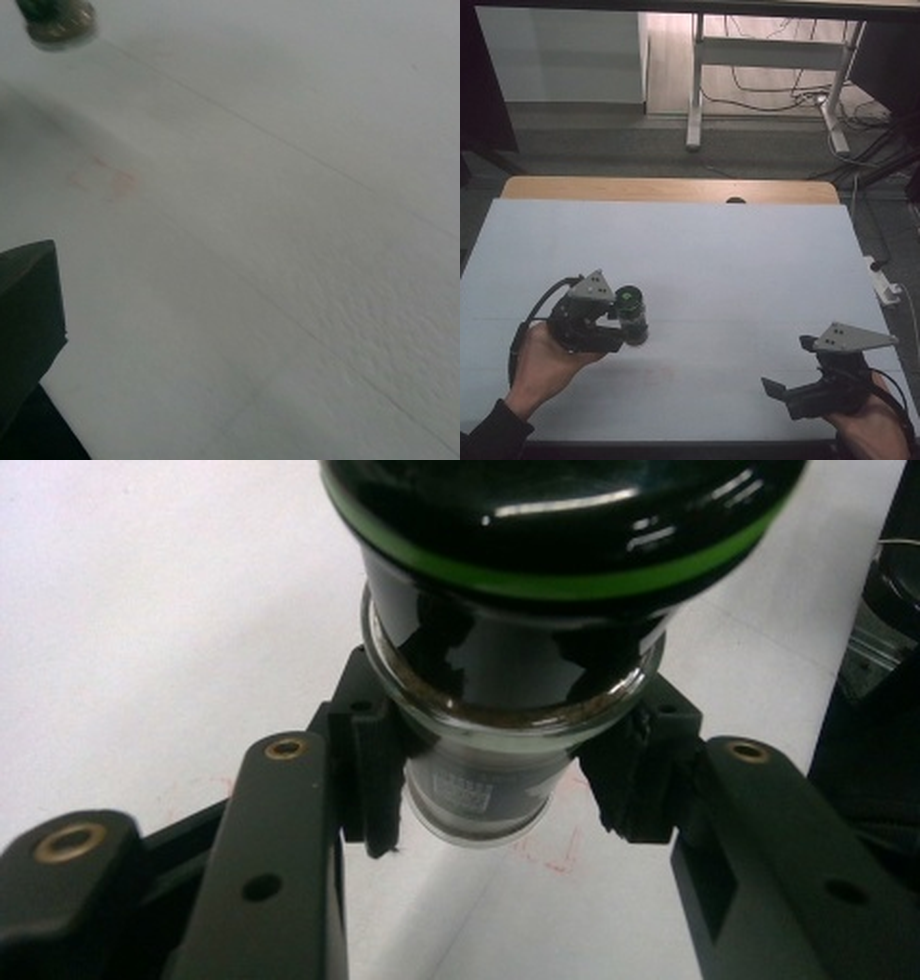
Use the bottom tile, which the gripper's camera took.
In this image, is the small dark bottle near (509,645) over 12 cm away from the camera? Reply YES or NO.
NO
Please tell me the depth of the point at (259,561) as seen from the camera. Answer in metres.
0.257 m
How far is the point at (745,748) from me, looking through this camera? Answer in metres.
0.080 m
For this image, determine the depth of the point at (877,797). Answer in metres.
0.242 m
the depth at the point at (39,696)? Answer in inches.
8.2 in
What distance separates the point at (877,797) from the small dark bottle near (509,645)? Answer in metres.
0.283 m
